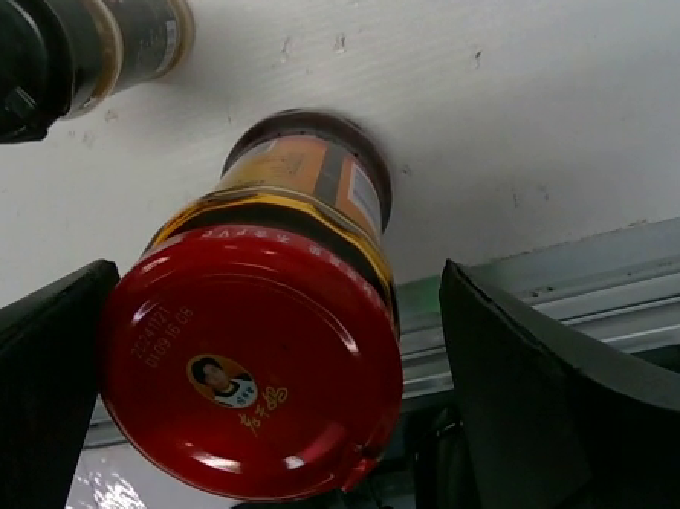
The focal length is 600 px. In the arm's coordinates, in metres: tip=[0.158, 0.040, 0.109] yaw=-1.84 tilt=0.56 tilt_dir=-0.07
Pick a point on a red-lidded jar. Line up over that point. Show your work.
Red-lidded jar: pixel (251, 370)
Where the gripper would land: (279, 274)
Gap right in the image ≈ -0.001 m
Gap up in the image ≈ -0.005 m
Image right, in the arm's axes = (cos(yaw), sin(yaw)) = (cos(-1.84), sin(-1.84)) = (-0.266, -0.964)
Image up, in the arm's axes = (-sin(yaw), cos(yaw)) = (0.964, -0.266)
Move = gap right × image right + gap up × image up = -0.001 × (-0.266, -0.964) + (-0.005) × (0.964, -0.266) = (-0.005, 0.002) m
New position = tip + move = (0.158, 0.040) + (-0.005, 0.002) = (0.153, 0.042) m
Length of the move = √((-0.005)² + 0.002²) = 0.005 m
Already lined up (within 0.02 m)? 0.005 < 0.02, so yes
